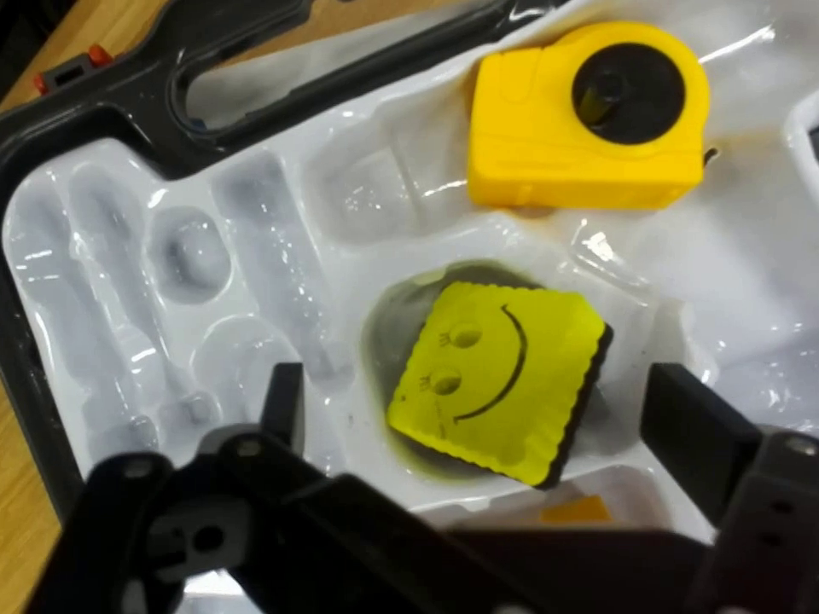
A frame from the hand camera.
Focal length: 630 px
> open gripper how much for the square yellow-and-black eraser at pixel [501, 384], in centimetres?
4.9 centimetres
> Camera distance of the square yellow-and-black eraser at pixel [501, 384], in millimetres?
170 millimetres
